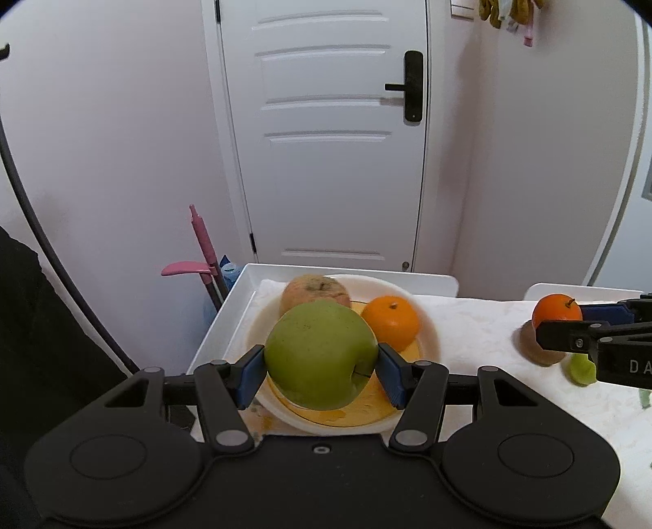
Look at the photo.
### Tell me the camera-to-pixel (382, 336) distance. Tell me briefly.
I'd estimate 11.3 in.

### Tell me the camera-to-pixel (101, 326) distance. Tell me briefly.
I'd estimate 15.7 in.

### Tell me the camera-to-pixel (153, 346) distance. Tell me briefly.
I'd estimate 32.5 in.

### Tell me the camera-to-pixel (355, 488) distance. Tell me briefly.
I'd estimate 1.8 in.

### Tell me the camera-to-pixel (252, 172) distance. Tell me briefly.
I'd estimate 47.9 in.

